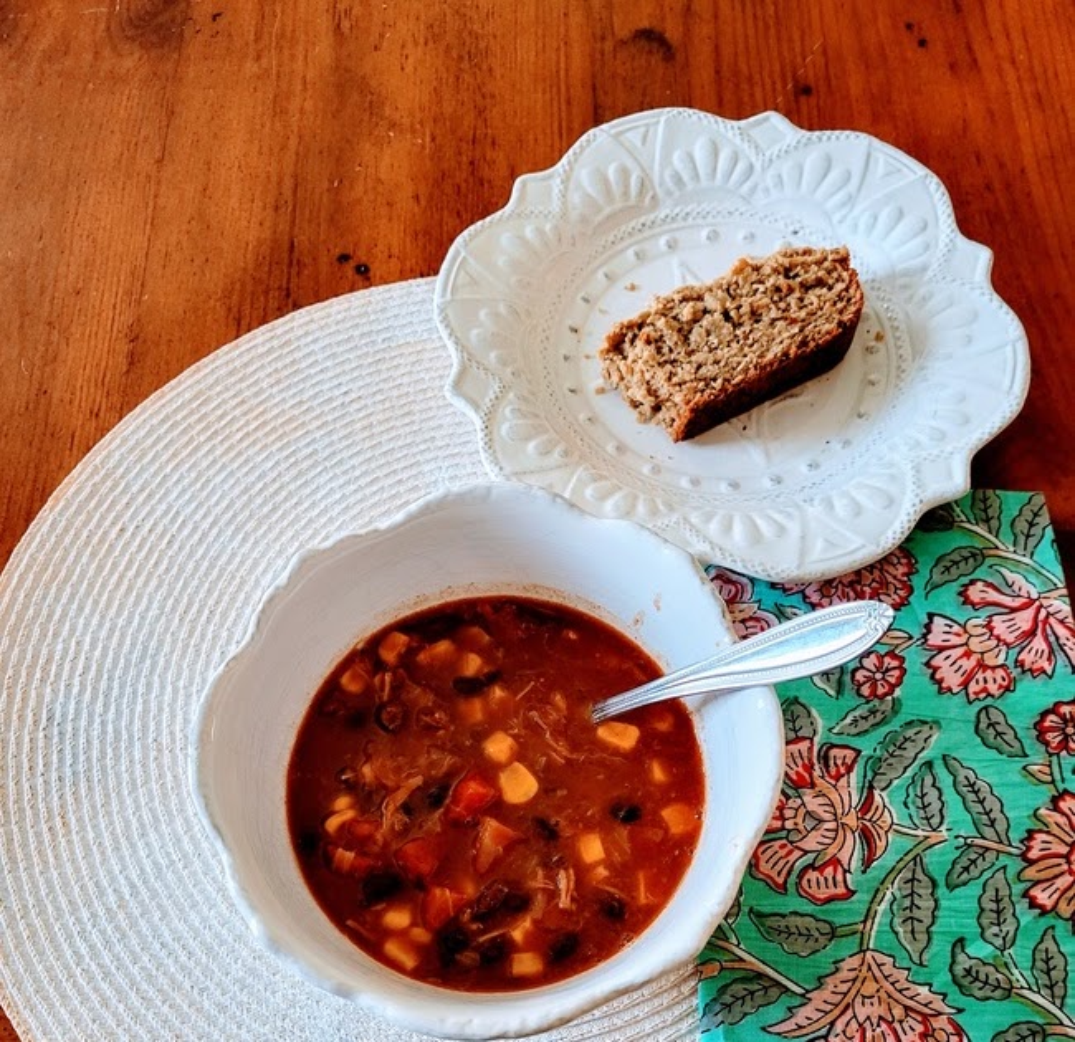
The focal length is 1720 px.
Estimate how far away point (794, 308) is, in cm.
63.2
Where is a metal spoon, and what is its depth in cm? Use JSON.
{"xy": [769, 657], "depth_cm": 50.8}
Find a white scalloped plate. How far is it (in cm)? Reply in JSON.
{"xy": [688, 234], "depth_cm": 66.9}
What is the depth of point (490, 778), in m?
0.528
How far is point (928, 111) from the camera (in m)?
0.700
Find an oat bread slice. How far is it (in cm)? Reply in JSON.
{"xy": [735, 339], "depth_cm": 64.0}
